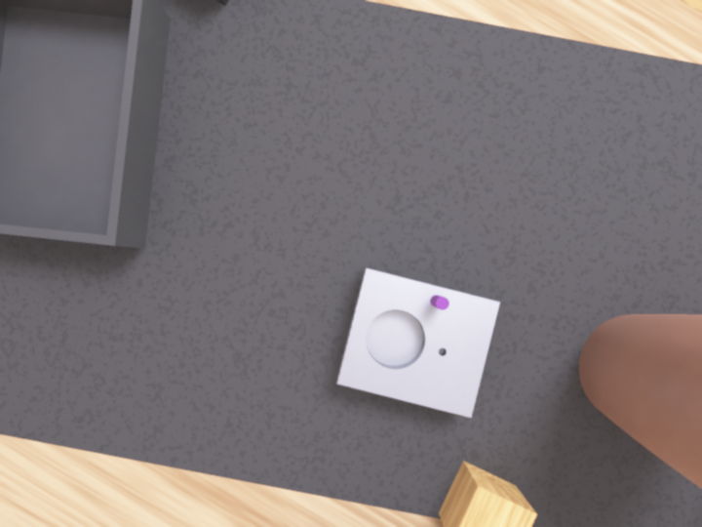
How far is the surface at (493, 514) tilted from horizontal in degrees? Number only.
0
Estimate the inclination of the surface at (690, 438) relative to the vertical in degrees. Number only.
2
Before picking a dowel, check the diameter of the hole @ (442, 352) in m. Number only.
0.005
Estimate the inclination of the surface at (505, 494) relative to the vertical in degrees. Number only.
0
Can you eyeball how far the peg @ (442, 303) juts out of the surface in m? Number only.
0.020
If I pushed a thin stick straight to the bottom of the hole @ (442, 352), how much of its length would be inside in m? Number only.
0.008
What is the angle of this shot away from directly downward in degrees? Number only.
1
